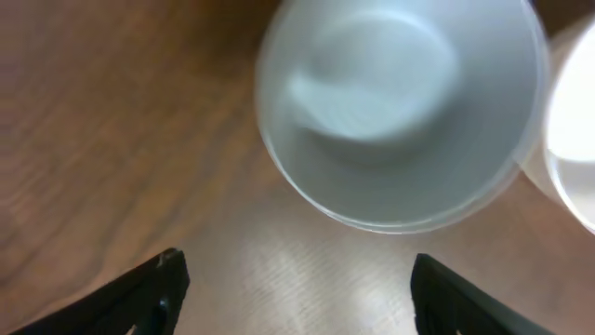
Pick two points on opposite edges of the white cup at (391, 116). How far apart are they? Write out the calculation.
Physical size ≈ 14.0 cm
Endpoints: (258, 116), (540, 116)
Apparent size = 540 − 258 = 282 px
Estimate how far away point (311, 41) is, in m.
0.17
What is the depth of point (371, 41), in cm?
16.6
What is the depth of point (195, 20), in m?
0.17
